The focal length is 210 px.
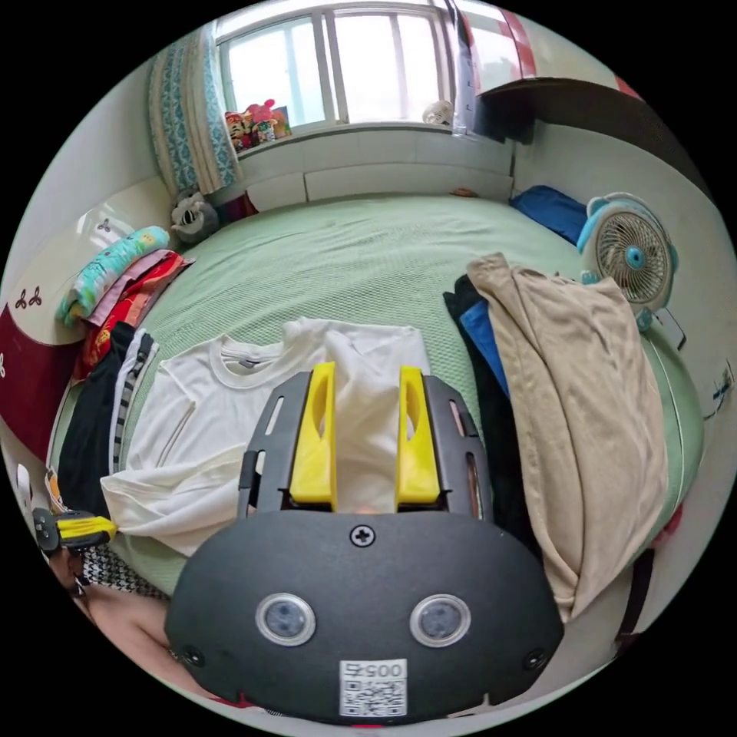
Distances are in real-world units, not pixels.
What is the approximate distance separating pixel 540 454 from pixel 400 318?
25.5 cm

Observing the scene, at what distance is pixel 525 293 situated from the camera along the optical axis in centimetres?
17.0

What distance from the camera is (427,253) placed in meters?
0.437

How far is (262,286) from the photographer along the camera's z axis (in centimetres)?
41.5

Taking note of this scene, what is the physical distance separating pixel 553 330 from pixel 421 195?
122.1cm

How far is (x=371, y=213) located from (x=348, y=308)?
673 mm

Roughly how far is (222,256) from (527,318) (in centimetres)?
92.3

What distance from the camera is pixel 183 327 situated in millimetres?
370

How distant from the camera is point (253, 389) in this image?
0.263m

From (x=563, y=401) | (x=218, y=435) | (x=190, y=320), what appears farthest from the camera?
(x=190, y=320)

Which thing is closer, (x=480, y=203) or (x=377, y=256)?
(x=377, y=256)

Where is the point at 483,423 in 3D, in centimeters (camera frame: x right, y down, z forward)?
(11.2, 5.0, 19.5)

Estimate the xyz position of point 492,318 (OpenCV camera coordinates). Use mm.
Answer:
(119, -54, 186)

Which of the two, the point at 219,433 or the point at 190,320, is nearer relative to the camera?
the point at 219,433

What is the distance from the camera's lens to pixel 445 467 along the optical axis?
0.217 ft

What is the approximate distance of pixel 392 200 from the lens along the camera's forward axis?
2.828ft

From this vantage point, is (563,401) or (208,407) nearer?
(563,401)

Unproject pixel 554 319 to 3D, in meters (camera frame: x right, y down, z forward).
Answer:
(0.177, -0.052, 0.158)

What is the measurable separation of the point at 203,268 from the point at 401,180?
45.51 inches

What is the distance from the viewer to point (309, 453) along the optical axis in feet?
0.230

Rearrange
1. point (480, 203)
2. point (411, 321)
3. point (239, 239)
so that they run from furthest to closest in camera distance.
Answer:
point (480, 203), point (239, 239), point (411, 321)

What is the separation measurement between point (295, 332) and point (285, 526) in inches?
11.75

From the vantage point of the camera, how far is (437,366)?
10.12 inches
